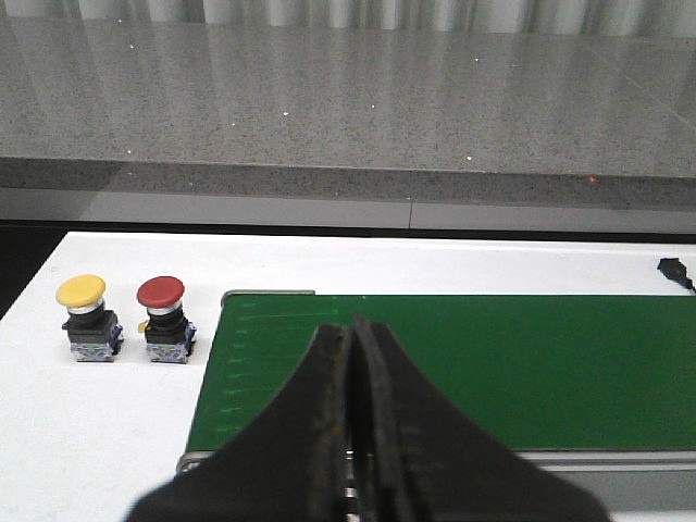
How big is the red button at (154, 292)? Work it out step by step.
Actual span ≈ 3.8 cm
Endpoints: (137, 292), (183, 292)
Apparent span = 183 − 137 = 46 px
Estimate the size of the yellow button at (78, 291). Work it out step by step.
Actual span ≈ 3.7 cm
Endpoints: (57, 291), (103, 291)
Apparent span = 103 − 57 = 46 px
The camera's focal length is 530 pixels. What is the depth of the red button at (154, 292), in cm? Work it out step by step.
Depth = focal length × actual span ÷ apparent span = 530 × 3.8 ÷ 46 = 43.8 cm
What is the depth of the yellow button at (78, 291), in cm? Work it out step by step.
Depth = focal length × actual span ÷ apparent span = 530 × 3.7 ÷ 46 = 42.6 cm
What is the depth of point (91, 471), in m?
0.396
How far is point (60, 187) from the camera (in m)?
0.625
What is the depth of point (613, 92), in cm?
80.6
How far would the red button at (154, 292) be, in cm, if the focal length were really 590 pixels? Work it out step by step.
Depth = focal length × actual span ÷ apparent span = 590 × 3.8 ÷ 46 = 48.7 cm
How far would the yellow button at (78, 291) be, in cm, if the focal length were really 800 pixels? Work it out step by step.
Depth = focal length × actual span ÷ apparent span = 800 × 3.7 ÷ 46 = 64.3 cm
